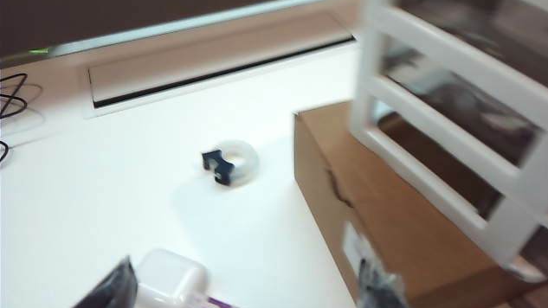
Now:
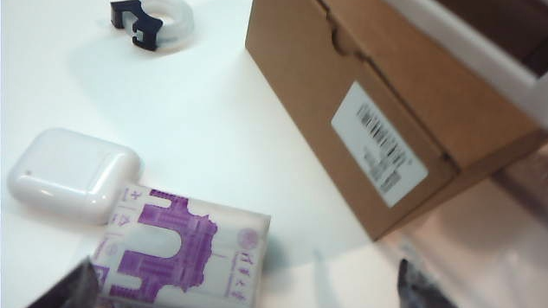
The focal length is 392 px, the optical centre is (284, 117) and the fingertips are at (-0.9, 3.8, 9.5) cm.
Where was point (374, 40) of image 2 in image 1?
[360, 189]
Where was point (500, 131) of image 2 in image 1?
[453, 268]
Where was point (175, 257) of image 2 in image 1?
out of view
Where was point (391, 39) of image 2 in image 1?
[375, 187]
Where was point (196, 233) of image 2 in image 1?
out of view
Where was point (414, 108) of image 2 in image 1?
[380, 247]
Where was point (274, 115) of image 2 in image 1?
[309, 235]
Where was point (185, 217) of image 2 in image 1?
out of view
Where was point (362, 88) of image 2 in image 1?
[352, 226]
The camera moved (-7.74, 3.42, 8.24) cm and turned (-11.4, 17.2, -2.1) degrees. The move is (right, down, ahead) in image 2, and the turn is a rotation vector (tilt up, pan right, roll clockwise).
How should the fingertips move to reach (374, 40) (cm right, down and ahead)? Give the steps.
Same point in image 1: (360, 189)
Lens distortion: small
Corrected for the turn = (360, 189) rotated by (11.4, -17.2, 2.1) degrees = (239, 110)
Shift in x = 239 - 374 = -135 px
Pixels from centre = 239 - 284 = -45 px
Depth = (focal length * move right - pixels from centre * move ahead) / shift = (392 * (-7.74) - (-45) * 8.24) / (-135) = (-3034.08 - (-370.8)) / (-135) = -2663.28 / (-135) = 19.7 cm
Right of the camera = (x - centre x) * depth / focal length = (374 - 284) * 19.7 / 392 = 4.5 cm
Down from the camera = (y - centre y) * depth / focal length = (40 - 117) * 19.7 / 392 = -3.9 cm
From the fingertips = (right, down, depth) - fingertips = (4.5, -3.9, 19.7) - (-0.9, 3.8, 9.5) = (5.4, -7.7, 10.2) cm
Would the fingertips close on that exact spot? no
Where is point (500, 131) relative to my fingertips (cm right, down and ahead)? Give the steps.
Same point in image 1: (453, 268)
Lens distortion: small
Corrected for the turn = (453, 268) rotated by (11.4, -17.2, 2.1) degrees = (317, 179)
Shift in x = 317 - 500 = -183 px
Pixels from centre = 317 - 284 = 33 px
Depth = (focal length * move right - pixels from centre * move ahead) / shift = (392 * (-7.74) - 33 * 8.24) / (-183) = (-3034.08 - 271.92) / (-183) = -3306 / (-183) = 18.1 cm
Right of the camera = (x - centre x) * depth / focal length = (500 - 284) * 18.1 / 392 = 10.0 cm
Down from the camera = (y - centre y) * depth / focal length = (131 - 117) * 18.1 / 392 = 0.6 cm
From the fingertips = (right, down, depth) - fingertips = (10.0, 0.6, 18.1) - (-0.9, 3.8, 9.5) = (10.9, -3.2, 8.6) cm
Would the fingertips close on that exact spot? no
